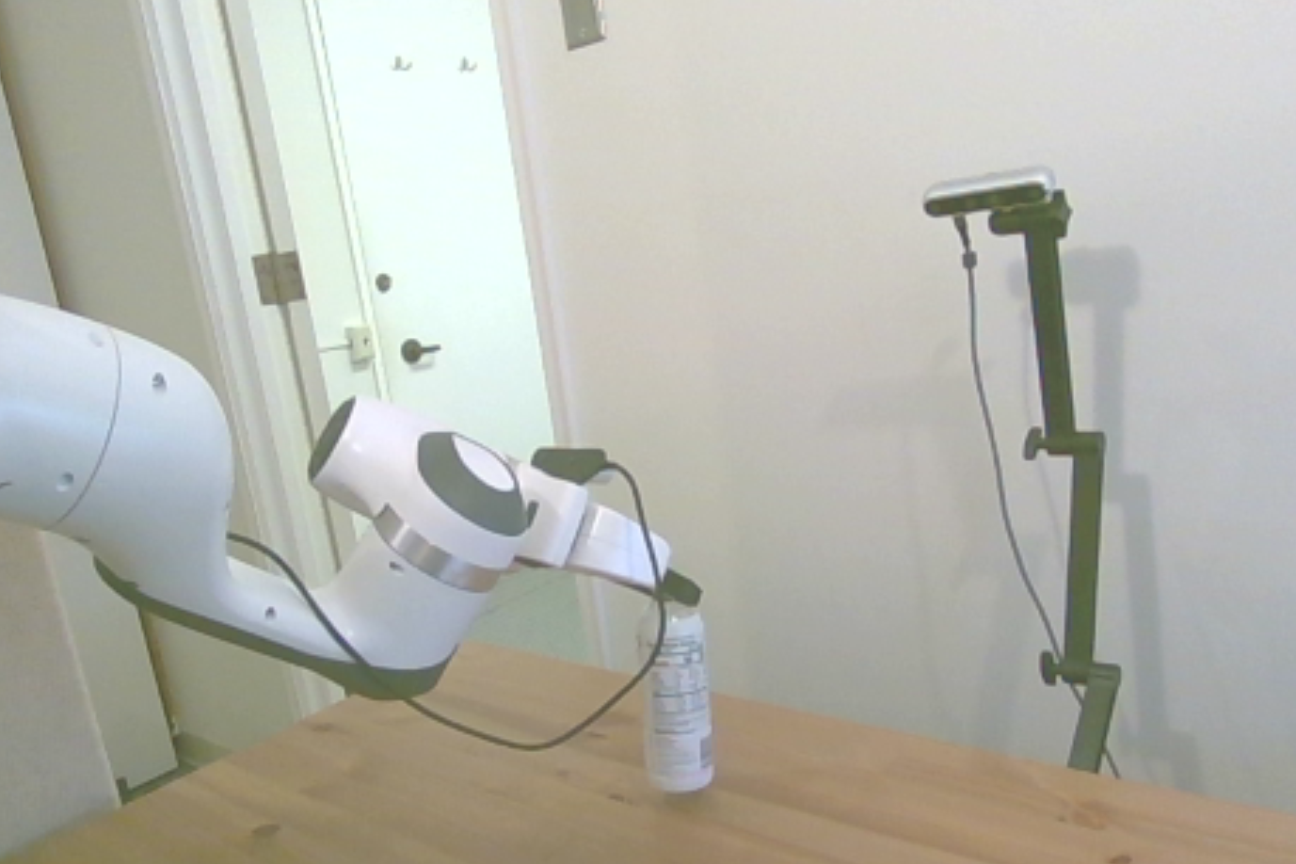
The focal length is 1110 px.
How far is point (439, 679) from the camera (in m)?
0.771
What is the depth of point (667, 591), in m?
0.940
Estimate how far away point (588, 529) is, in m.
0.820
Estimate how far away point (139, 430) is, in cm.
54.2
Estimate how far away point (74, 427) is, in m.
0.517
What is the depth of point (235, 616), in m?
0.657
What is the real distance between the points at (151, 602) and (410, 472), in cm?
18.2
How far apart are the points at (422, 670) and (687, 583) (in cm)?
28.3
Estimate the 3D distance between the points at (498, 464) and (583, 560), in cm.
10.0
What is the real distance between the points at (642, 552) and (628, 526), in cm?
2.2
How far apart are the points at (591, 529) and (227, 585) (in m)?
0.273
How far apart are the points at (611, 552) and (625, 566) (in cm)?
1.6
